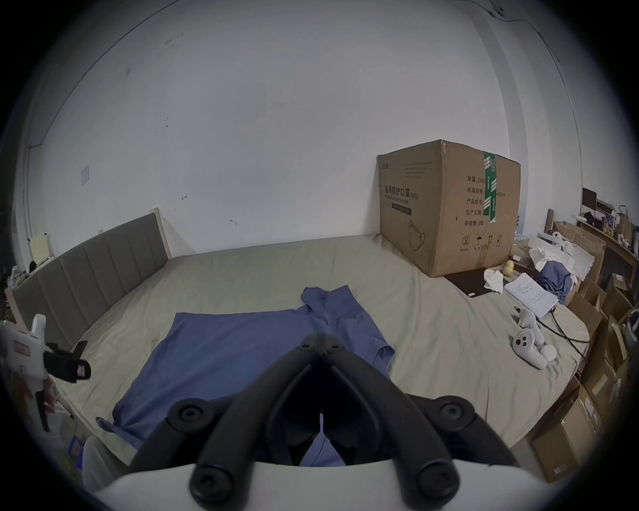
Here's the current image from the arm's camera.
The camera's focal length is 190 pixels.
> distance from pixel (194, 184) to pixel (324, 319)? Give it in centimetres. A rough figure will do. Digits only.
114
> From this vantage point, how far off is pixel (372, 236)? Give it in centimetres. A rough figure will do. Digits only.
113
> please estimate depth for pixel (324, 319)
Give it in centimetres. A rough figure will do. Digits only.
47
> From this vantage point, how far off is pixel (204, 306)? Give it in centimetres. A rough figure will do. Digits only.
56
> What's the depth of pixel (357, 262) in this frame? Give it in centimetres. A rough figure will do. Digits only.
80
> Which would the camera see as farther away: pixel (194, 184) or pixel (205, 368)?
pixel (194, 184)
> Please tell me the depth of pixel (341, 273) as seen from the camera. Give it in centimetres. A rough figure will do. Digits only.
72
